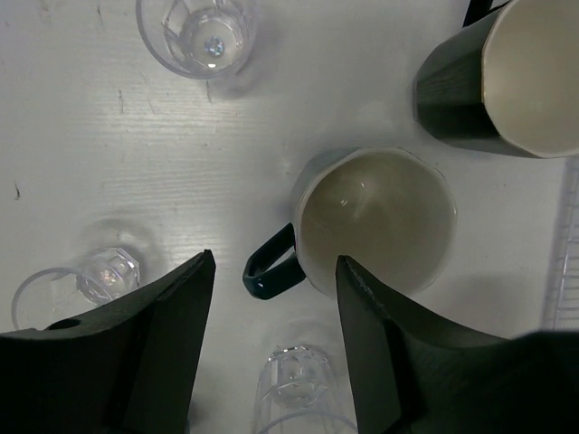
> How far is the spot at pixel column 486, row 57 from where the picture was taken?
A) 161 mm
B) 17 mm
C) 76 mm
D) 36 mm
A
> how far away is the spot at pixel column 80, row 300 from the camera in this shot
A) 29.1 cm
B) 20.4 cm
A
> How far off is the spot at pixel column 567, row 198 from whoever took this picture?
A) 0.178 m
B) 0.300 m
B
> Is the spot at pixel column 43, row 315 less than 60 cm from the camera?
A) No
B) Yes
B
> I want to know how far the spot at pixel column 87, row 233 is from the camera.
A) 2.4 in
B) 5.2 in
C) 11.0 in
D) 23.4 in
C
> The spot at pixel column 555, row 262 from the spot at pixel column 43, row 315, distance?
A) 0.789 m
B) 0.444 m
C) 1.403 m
B
